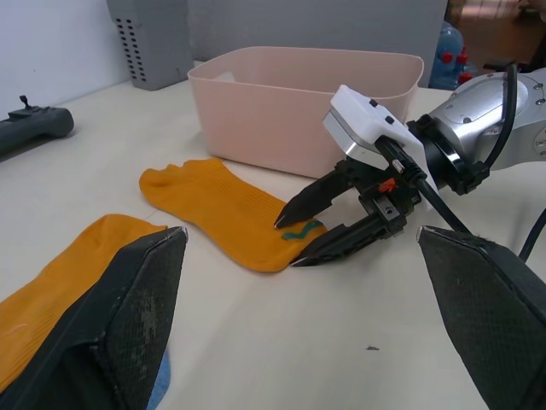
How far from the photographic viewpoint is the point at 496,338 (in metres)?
0.07

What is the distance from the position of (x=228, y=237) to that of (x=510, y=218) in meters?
0.25

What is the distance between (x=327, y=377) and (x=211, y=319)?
3.23 inches

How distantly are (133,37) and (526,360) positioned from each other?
26.62 inches

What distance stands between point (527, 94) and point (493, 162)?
4.9 cm

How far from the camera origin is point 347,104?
0.655 feet

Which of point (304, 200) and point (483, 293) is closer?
point (483, 293)

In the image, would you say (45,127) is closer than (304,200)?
No

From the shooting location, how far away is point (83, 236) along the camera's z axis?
0.28m

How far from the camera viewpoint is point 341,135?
207mm

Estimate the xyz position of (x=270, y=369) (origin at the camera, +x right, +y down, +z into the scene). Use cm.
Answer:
(-0.1, 9.6, 19.4)

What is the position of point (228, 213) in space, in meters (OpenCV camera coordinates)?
(-0.040, 0.010, 0.304)

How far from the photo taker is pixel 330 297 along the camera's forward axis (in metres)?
0.23

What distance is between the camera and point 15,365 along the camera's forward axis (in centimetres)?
19.1

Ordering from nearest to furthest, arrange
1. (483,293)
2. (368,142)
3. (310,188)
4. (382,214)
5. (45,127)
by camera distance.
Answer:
(483,293) < (368,142) < (382,214) < (310,188) < (45,127)

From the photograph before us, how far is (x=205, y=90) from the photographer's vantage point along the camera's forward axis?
0.35 m

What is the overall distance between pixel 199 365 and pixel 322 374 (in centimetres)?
7.2

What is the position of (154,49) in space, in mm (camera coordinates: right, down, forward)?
(-212, -275, 605)

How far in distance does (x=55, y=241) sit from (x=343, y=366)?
25.7cm

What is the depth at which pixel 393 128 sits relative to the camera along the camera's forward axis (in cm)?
19.4

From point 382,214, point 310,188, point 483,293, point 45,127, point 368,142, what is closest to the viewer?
point 483,293

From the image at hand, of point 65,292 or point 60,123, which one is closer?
point 65,292

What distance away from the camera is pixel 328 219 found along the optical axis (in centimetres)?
30.2
